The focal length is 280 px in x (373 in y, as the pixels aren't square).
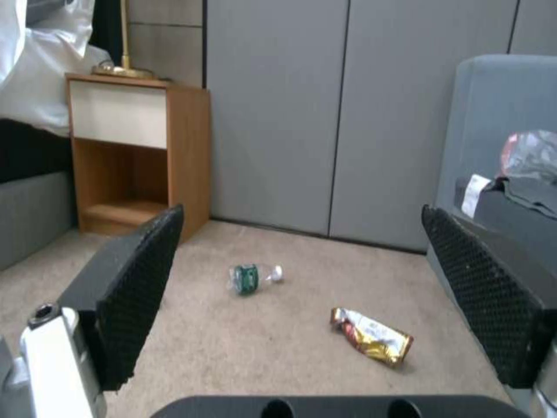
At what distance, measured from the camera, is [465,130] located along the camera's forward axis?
2.982ft

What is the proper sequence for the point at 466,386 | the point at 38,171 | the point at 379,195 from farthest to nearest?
the point at 379,195 → the point at 38,171 → the point at 466,386

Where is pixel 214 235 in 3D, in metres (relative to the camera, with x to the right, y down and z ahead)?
(-0.268, 0.090, 1.200)

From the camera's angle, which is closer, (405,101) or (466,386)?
(466,386)

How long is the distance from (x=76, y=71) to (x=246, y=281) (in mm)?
822

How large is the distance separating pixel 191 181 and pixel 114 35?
578 millimetres

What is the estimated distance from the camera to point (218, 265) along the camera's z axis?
98.3cm

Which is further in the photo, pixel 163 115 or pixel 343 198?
pixel 343 198

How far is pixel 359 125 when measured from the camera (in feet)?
3.748

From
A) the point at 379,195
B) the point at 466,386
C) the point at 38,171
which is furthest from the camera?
the point at 379,195

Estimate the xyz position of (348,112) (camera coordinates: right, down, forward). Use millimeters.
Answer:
(288, -290, 1139)

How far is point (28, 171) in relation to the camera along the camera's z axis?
87.5 cm

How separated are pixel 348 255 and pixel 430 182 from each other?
40.0 cm

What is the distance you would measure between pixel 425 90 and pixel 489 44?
23.0cm

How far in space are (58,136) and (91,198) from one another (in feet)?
0.679

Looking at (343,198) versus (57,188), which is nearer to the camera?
(57,188)

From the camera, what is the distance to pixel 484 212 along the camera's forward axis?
696 mm

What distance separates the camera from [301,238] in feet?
4.146

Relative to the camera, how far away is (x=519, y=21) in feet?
3.140

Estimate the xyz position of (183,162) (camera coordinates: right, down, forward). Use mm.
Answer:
(-351, -125, 1043)

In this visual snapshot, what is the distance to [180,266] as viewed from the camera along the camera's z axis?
0.948 metres

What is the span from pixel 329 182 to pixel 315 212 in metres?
0.124

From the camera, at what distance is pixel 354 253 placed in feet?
3.812
